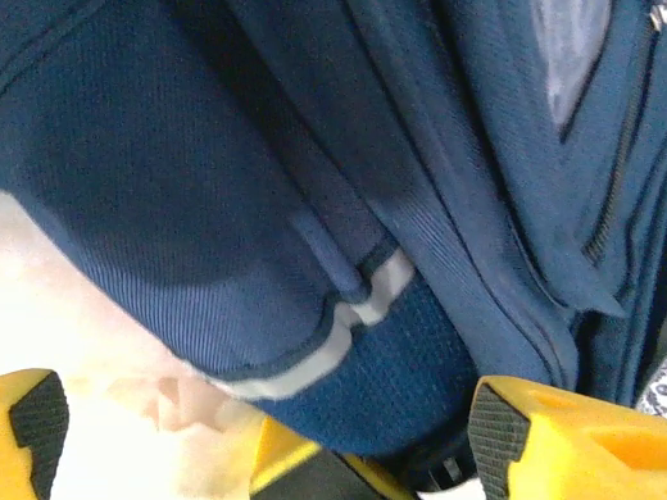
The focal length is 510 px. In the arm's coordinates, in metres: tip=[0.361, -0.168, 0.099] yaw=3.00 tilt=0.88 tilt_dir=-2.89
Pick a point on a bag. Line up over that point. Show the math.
Bag: pixel (358, 145)
Going straight down, the gripper lands at: (55, 299)
Error right in the picture ≈ 0.027 m
Error up in the picture ≈ 0.046 m
Picture right, in the arm's axes = (cos(yaw), sin(yaw)) = (cos(3.00), sin(3.00)) = (-0.990, 0.141)
Picture up, in the arm's axes = (-sin(yaw), cos(yaw)) = (-0.141, -0.990)
Move = error right · picture right + error up · picture up = 0.027 · (-0.990, 0.141) + 0.046 · (-0.141, -0.990) = (-0.033, -0.042) m
New position = tip + move = (0.361, -0.168) + (-0.033, -0.042) = (0.328, -0.210) m
Length of the move = √((-0.033)² + (-0.042)²) = 0.053 m
Lined up to begin with (within 0.02 m)? 0.053 ≥ 0.02, so no
